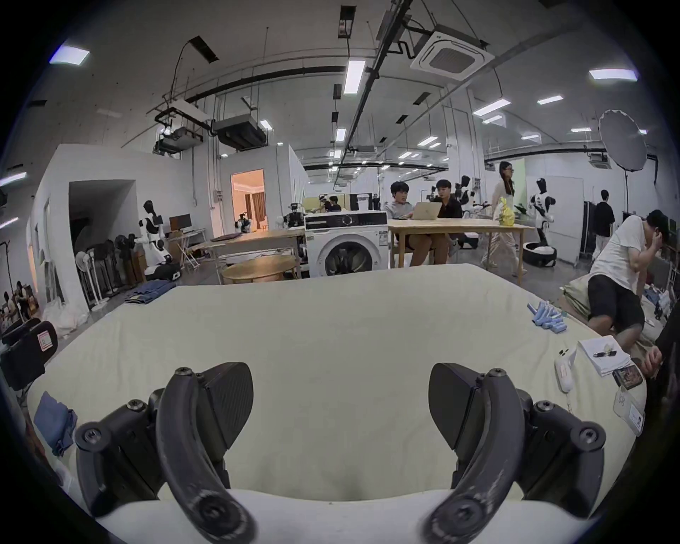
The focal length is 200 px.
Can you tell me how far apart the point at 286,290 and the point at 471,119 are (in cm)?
768.0

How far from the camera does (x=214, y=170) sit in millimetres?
4933

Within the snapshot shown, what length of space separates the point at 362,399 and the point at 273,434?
0.529 feet

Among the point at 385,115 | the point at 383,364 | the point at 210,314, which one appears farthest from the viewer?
the point at 385,115

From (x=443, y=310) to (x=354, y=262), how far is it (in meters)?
1.002

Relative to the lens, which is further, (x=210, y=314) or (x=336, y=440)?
(x=210, y=314)

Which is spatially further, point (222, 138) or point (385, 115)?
point (385, 115)

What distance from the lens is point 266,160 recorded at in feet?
17.596

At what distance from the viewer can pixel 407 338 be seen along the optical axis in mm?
461

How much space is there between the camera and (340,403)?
299 mm

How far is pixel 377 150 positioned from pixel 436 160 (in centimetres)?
262.5

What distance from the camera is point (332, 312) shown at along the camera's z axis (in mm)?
615

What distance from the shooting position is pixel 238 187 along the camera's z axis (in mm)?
5813

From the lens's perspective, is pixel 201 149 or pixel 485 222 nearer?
pixel 485 222

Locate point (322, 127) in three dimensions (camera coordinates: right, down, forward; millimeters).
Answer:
(-748, -6118, 7079)

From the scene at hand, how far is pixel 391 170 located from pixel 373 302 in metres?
8.331

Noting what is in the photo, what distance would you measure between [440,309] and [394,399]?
0.370 meters

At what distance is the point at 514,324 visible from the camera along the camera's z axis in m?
0.427

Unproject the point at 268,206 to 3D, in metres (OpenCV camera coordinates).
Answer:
(-2.212, -2.038, 5.809)

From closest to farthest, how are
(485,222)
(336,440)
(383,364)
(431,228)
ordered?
(336,440)
(383,364)
(431,228)
(485,222)

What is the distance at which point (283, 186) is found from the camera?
225.15 inches

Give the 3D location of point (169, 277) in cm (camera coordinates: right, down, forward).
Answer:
(-300.6, 9.9, 271.8)

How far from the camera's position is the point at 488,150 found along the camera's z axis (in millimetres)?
5225
